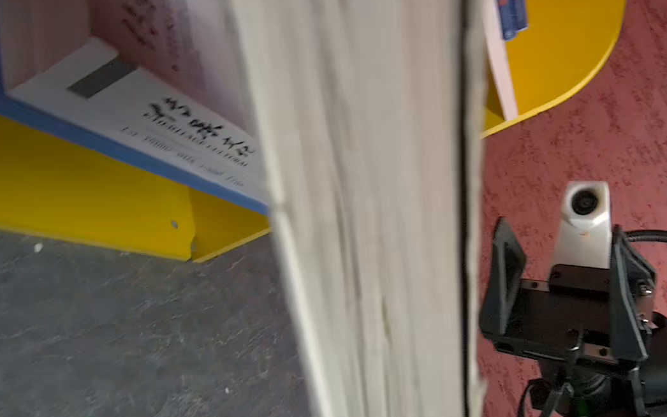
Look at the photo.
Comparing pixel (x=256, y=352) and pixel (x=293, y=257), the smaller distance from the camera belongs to pixel (x=293, y=257).
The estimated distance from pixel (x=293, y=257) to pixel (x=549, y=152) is 30.3 inches.
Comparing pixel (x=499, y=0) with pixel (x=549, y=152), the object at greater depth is pixel (x=549, y=152).
